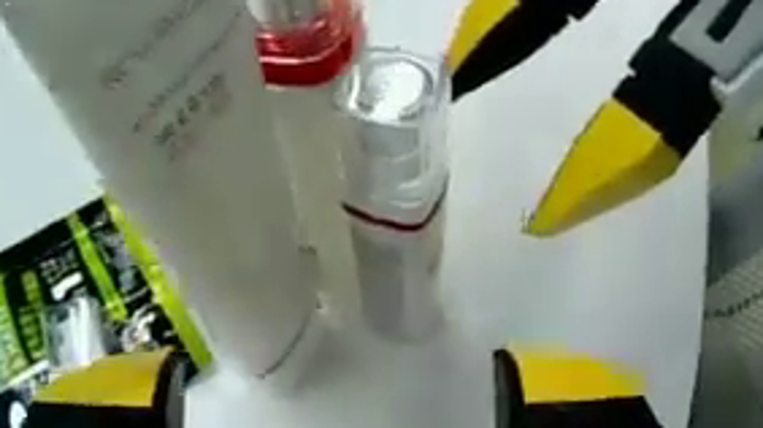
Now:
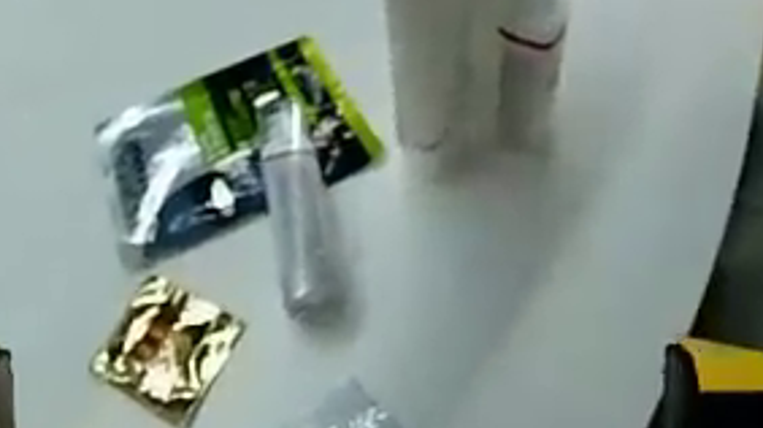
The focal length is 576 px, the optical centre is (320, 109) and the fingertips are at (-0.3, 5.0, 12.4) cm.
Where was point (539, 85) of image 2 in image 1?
[414, 270]
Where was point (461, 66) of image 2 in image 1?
[290, 255]
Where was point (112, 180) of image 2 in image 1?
out of view
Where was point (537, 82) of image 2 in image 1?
[410, 268]
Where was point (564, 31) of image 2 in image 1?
[441, 199]
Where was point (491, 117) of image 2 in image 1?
[354, 305]
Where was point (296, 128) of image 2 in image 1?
[88, 338]
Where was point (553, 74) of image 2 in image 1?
[432, 255]
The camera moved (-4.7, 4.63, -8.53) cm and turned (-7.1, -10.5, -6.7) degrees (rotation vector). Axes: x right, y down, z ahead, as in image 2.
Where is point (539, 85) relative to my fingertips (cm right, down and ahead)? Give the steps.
Match in image 1: (414, 270)
Lens distortion: small
Corrected for the turn = (414, 270) rotated by (7.1, 10.5, 6.7) degrees = (506, 217)
Disparity in y = 217 - 85 = 132 px
Pixels from centre = 217 - 109 = 108 px
Depth = (focal length * move down - pixels from centre * move ahead) / disparity = (576 * 4.63 - 108 * (-8.53)) / 132 = (2666.88 - (-921.24)) / 132 = 3588.12 / 132 = 27.2 cm
Right of the camera ~ 10.9 cm
Down from the camera ~ -1.2 cm
From the fingertips = (right, down, depth) - fingertips = (10.9, -1.2, 27.2) - (-0.3, 5.0, 12.4) = (11.2, -6.2, 14.8) cm
Between the fingers? no
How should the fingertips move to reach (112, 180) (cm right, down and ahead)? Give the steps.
Match in image 1: out of view, so can't triangulate
Estimated depth ~ 33.6 cm
Right of the camera ~ -12.8 cm
Down from the camera ~ 4.3 cm
From the fingertips = (right, down, depth) - fingertips = (-12.8, 4.3, 33.6) - (-0.3, 5.0, 12.4) = (-12.5, -0.7, 21.2) cm
Between the fingers? no
